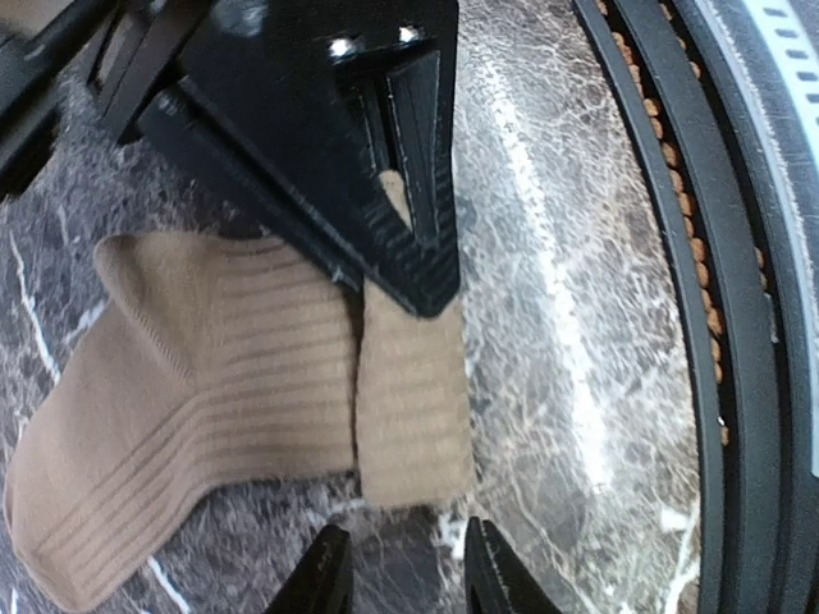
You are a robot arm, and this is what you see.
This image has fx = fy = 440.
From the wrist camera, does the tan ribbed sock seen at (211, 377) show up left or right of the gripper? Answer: Left.
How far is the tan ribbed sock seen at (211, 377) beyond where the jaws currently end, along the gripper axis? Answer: 4.5 cm.
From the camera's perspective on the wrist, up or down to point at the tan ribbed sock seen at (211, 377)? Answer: Up.
